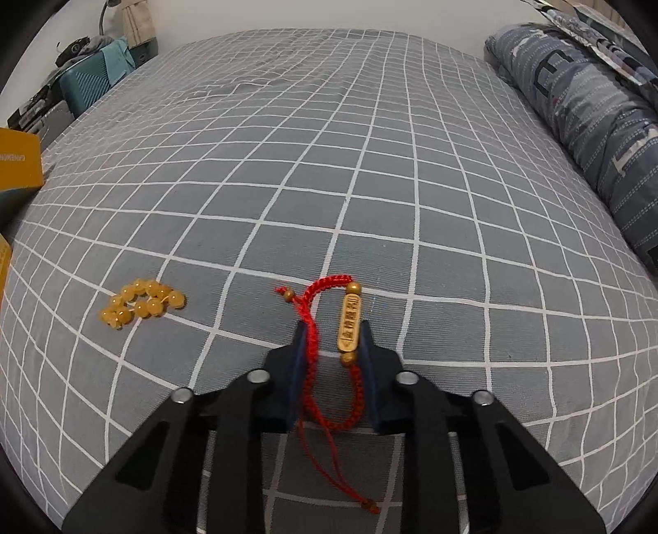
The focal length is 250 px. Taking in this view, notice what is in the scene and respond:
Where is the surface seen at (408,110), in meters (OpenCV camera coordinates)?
(0.106, -0.232, 0.312)

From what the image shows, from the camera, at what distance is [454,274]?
143mm

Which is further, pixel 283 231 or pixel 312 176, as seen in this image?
pixel 312 176

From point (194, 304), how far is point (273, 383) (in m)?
0.077

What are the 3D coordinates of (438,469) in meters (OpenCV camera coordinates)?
(0.023, 0.046, 0.041)

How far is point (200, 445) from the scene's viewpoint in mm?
54

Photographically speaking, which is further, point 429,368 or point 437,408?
point 429,368

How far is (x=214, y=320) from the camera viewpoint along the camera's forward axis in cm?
11.9

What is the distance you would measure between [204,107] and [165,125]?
6.9cm

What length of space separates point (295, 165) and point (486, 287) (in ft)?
0.564

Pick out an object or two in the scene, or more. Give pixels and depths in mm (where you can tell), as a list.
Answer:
- rolled blue patterned quilt (583,123)
- yellow amber-coloured bead bracelet (142,302)
- bed (370,164): 207 mm
- red braided cord bracelet (312,331)

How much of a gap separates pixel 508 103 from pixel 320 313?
0.704 metres

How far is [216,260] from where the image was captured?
0.140m

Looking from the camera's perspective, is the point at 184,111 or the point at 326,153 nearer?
the point at 326,153

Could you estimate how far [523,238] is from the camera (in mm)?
166

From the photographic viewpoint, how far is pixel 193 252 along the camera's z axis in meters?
0.142

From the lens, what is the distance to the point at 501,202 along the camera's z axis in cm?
19.3

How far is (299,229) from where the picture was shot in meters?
0.155
